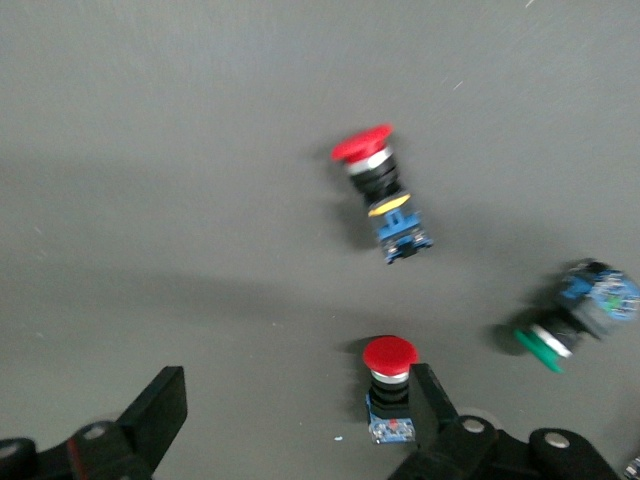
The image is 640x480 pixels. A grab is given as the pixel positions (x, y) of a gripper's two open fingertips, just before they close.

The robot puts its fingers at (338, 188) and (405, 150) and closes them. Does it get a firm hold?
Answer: Yes

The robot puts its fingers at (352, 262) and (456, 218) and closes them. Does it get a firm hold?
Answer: Yes

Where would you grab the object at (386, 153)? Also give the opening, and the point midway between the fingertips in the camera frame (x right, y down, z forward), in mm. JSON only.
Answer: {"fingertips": [[348, 211], [417, 175]], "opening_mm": 49, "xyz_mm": [38, -32, 247]}

